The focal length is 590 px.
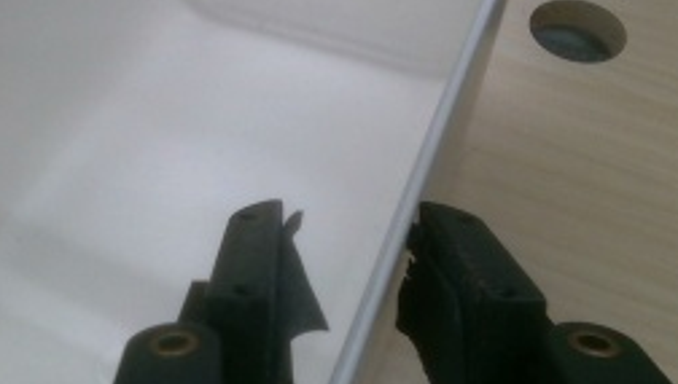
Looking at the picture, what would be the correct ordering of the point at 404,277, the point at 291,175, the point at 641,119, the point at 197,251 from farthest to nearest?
the point at 641,119 > the point at 291,175 > the point at 197,251 > the point at 404,277

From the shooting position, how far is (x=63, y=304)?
22.1 cm

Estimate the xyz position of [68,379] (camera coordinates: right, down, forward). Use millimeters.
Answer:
(-99, 69, 205)

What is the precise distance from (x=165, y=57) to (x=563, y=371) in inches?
10.77

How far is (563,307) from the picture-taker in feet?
0.761

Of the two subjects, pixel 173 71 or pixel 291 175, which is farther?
pixel 173 71

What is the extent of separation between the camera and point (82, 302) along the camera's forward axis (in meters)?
0.222

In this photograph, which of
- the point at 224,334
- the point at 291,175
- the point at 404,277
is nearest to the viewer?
the point at 224,334

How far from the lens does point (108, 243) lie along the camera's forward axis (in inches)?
9.34

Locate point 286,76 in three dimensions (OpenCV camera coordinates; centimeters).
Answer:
(-2.7, -5.8, 29.3)

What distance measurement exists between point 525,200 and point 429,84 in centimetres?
7.5

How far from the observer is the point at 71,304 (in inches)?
8.72

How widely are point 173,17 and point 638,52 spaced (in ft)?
0.795

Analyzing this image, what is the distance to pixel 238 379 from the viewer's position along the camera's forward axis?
0.240ft

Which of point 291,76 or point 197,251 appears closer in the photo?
point 197,251

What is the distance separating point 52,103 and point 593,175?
0.813ft

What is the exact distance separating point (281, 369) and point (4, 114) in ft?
0.753

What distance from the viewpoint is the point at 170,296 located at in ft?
0.739

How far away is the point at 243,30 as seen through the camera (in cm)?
31.0

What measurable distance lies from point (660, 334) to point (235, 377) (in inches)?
8.16

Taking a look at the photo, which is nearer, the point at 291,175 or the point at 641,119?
the point at 291,175

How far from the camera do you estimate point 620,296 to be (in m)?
0.236

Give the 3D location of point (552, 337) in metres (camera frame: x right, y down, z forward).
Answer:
(0.026, 0.018, 0.072)
